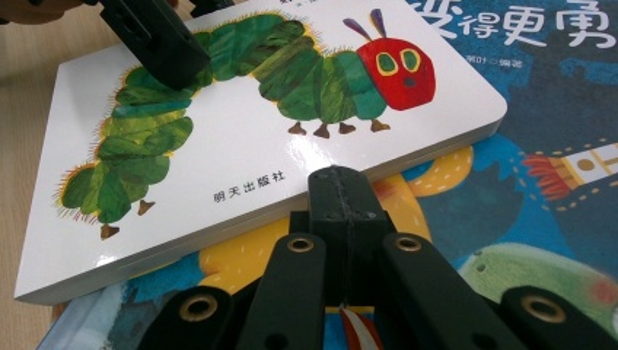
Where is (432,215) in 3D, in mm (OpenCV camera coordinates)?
(42, 14, 107)

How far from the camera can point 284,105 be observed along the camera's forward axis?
0.380ft

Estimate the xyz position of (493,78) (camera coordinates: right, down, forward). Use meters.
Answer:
(0.078, -0.041, 0.133)

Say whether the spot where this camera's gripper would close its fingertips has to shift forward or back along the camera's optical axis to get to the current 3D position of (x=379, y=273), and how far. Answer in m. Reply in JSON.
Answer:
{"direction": "back", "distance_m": 0.045}

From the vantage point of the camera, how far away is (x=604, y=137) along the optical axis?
0.111m

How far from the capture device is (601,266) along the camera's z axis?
0.091 m

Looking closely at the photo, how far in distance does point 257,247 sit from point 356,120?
0.173 ft

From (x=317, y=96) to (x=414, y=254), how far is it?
7.1cm

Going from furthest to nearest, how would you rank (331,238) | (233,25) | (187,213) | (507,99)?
(233,25) > (507,99) > (187,213) > (331,238)

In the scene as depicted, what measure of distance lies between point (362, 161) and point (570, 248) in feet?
0.222

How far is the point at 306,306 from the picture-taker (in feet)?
0.166

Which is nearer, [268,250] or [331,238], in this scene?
[331,238]

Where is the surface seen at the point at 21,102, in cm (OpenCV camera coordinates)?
(-21.2, -5.3, 23.3)

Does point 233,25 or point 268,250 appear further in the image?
point 233,25

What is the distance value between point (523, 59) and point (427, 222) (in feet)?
0.295

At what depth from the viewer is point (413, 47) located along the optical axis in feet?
0.404

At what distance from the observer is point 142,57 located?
12.9 cm

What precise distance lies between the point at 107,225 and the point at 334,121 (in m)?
0.080

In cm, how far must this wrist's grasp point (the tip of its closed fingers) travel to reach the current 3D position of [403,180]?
2.6

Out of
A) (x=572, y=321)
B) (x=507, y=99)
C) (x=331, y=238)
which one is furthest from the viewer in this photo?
(x=507, y=99)

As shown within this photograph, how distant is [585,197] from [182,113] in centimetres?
14.4

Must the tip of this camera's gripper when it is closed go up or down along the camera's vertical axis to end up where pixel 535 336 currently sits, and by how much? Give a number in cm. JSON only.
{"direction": "down", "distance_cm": 1.8}

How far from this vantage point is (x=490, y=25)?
0.150 metres

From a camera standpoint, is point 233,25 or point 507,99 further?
point 233,25

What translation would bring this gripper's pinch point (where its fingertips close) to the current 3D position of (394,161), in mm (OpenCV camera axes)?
(17, -11, -15)

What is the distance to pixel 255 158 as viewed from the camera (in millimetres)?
103

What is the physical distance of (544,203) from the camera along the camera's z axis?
0.336 ft
